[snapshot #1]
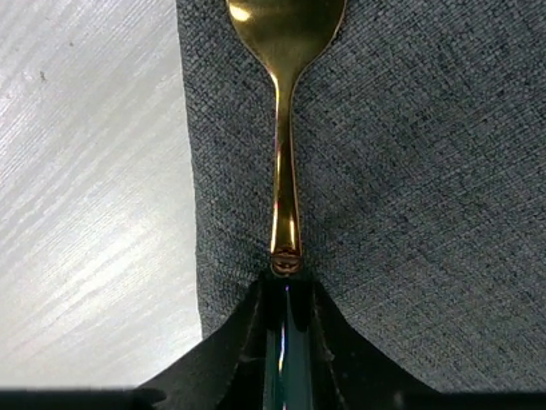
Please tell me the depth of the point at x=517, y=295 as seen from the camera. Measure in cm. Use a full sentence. The camera sees the point at x=517, y=295 at a depth of 14.6 centimetres.
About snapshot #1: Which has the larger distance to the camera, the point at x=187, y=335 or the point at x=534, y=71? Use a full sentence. Of the point at x=187, y=335 and the point at x=534, y=71, the more distant from the viewpoint is the point at x=187, y=335.
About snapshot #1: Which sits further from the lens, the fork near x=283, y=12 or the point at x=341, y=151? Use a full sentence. For the point at x=341, y=151 versus the fork near x=283, y=12, the deeper object is the point at x=341, y=151.
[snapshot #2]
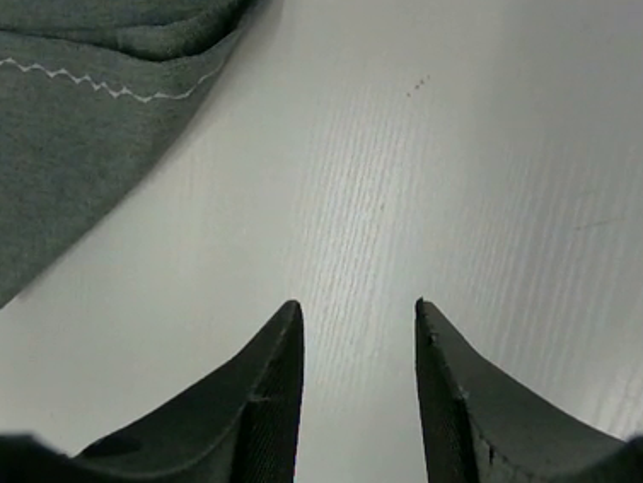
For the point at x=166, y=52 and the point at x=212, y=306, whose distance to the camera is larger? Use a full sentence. Looking at the point at x=166, y=52 and the point at x=212, y=306, the one further back is the point at x=212, y=306.
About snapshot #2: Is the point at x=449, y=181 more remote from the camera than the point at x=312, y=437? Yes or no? No
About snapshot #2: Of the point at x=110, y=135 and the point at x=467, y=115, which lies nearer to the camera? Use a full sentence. From the camera's viewpoint, the closer of the point at x=110, y=135 and the point at x=467, y=115 is the point at x=467, y=115.
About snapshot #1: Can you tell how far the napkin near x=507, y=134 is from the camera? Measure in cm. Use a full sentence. The napkin near x=507, y=134 has a depth from the camera of 11.6 centimetres.
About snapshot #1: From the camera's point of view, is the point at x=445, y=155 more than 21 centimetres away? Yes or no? No
